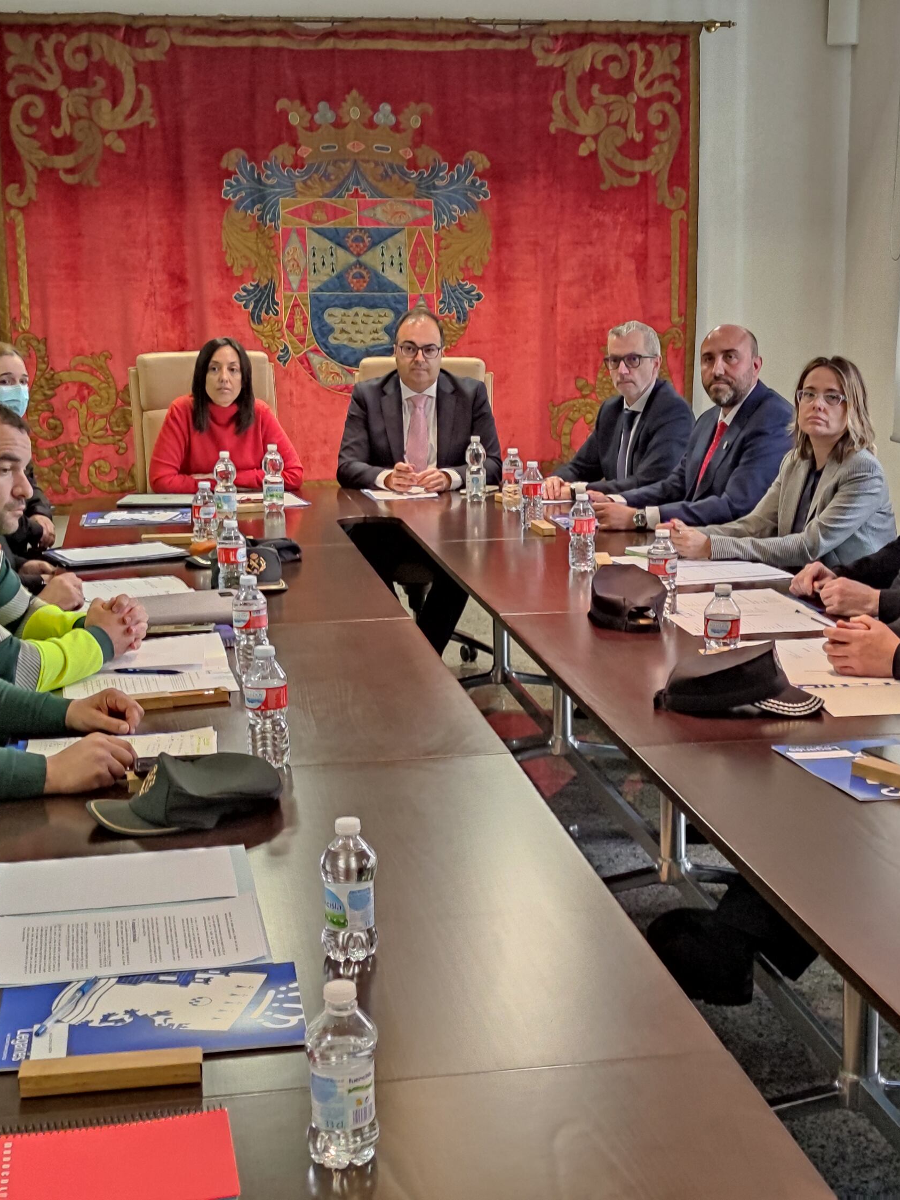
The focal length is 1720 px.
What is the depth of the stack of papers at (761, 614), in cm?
356.4
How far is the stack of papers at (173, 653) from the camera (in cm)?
309.0
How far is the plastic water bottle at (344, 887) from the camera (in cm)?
180.2
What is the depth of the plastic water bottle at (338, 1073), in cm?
136.9
